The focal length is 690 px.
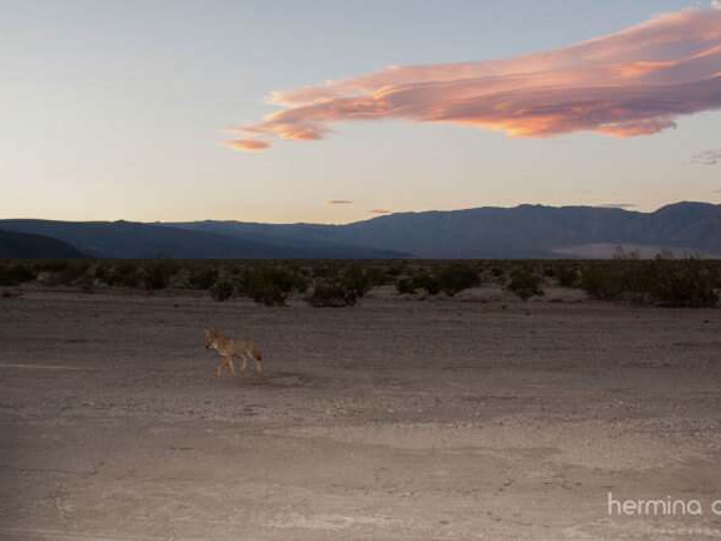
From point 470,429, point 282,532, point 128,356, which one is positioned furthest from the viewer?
point 128,356

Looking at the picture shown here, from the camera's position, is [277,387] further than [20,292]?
No

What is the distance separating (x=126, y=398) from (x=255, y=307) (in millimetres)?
17469

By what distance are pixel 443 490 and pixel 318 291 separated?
22269 mm

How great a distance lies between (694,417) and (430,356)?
21.2 feet

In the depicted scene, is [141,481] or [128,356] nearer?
[141,481]

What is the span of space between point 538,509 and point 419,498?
3.33 feet

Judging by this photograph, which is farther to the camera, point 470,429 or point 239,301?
point 239,301

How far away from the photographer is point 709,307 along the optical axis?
2708 cm

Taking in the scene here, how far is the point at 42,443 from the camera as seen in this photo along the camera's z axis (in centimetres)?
771

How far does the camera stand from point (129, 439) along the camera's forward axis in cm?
786

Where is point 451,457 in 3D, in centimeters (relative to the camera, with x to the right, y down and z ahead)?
(95, 195, 716)

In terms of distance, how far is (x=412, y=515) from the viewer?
560cm

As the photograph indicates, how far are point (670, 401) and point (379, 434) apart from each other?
4682 millimetres

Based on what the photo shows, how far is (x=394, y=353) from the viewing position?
15074 mm

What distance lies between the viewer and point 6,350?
15434 millimetres

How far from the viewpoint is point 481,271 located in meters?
67.0

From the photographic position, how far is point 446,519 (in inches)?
217

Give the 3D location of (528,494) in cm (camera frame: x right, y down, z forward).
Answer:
(149, 198, 605)

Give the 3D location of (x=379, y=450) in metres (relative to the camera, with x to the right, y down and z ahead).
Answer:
(0.21, 1.95, 7.42)

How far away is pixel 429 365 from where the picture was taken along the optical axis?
1352 cm

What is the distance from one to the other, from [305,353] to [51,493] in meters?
9.00

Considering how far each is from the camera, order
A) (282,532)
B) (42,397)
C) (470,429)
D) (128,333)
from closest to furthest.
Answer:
(282,532), (470,429), (42,397), (128,333)
